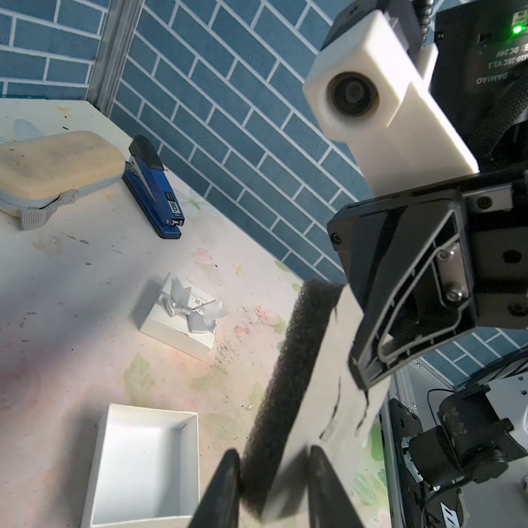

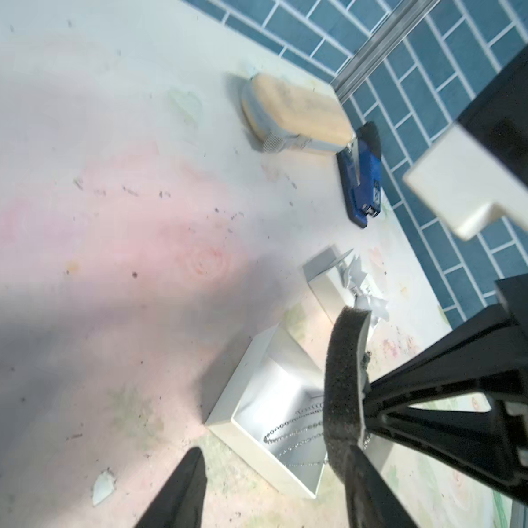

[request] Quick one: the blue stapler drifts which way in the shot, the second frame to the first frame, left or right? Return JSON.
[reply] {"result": "left"}
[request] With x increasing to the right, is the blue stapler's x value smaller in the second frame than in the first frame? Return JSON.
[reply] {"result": "no"}
